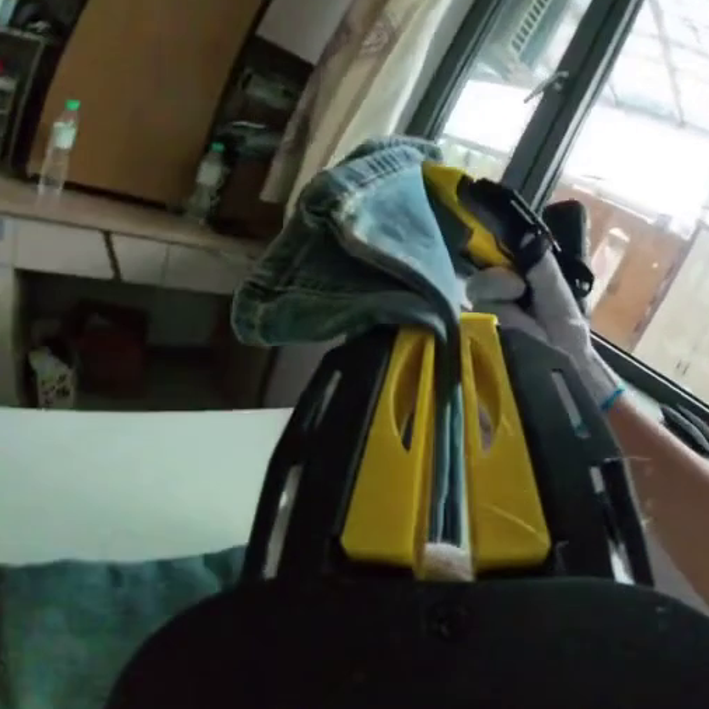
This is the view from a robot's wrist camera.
**Say which is more distant from the camera: the spot at pixel column 259, row 195 or the spot at pixel column 149, row 250.**
The spot at pixel column 259, row 195

**Can you estimate how far the spot at pixel column 479, row 10 is from the spot at pixel column 328, row 124? Answer in m.**
Approximately 0.861 meters

**So how far is the spot at pixel column 538, row 160 from the spot at pixel column 568, row 187? Answer in m.**
Approximately 0.117 meters

**Distance of the spot at pixel column 259, row 195 relative to the spot at pixel column 545, row 485? Answer in m.**
Approximately 1.316 meters

**Depth reading at the spot at pixel column 545, row 485? Answer in m.**
Approximately 0.067 meters

**What's the distance to the spot at pixel column 328, row 124 from the camera position? Answer in m.**
Approximately 0.923 meters

